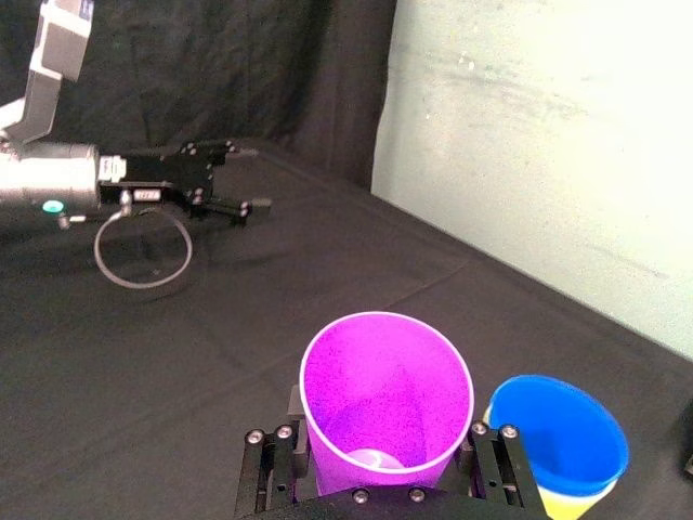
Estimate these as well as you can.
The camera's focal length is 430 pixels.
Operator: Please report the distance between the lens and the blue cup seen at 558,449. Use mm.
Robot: about 242 mm
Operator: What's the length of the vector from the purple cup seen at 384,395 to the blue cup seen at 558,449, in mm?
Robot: about 128 mm
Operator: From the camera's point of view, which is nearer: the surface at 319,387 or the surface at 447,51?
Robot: the surface at 319,387
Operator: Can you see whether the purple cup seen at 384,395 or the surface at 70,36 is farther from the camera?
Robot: the surface at 70,36
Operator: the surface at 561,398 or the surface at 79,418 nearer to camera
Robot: the surface at 561,398
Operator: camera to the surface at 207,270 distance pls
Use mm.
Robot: about 466 mm
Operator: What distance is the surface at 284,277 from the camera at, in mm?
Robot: about 467 mm
